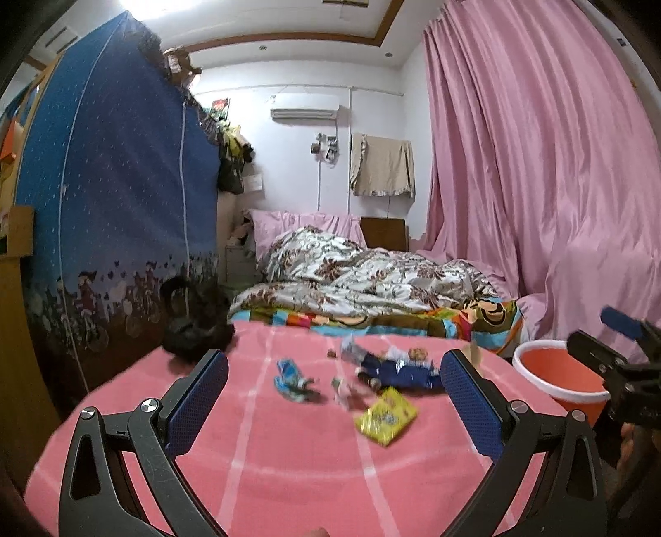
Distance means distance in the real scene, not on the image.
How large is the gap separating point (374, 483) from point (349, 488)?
20 mm

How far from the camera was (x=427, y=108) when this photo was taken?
2.10 m

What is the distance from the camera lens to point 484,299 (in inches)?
39.11

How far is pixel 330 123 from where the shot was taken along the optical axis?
263.0 cm

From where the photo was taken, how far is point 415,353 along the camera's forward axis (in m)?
0.33

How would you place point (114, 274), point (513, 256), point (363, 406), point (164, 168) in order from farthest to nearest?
1. point (513, 256)
2. point (164, 168)
3. point (114, 274)
4. point (363, 406)

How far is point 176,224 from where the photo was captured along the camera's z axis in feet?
3.60

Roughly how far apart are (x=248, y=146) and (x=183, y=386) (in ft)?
9.47

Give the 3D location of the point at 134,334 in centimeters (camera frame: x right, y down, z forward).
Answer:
(-76.2, 21.6, 74.5)

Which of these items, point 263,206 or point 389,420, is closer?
point 389,420

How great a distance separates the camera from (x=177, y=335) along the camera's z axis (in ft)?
0.95

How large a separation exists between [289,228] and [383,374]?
2431mm

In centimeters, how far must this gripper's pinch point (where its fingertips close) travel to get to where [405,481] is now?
13.4

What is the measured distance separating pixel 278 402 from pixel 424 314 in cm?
72.8

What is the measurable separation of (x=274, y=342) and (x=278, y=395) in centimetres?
16.0

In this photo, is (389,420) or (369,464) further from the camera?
(389,420)

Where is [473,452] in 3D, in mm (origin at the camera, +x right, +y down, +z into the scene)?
(130, 160, 164)

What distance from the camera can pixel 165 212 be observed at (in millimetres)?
983

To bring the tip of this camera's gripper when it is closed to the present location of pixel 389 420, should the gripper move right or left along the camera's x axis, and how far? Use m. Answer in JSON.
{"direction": "right", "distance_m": 0.054}

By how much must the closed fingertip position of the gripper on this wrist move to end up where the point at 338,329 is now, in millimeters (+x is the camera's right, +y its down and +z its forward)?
(22, 124, 657)

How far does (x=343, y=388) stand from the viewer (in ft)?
0.86

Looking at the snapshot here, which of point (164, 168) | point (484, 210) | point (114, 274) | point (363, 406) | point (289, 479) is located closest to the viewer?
point (289, 479)

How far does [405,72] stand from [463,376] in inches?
147.82

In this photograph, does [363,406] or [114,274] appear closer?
[363,406]

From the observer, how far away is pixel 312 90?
8.316 ft

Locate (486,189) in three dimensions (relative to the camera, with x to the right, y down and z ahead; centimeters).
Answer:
(95.3, -54.7, 127.7)

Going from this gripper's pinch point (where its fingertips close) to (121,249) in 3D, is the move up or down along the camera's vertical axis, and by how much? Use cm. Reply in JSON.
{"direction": "up", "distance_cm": 14.0}
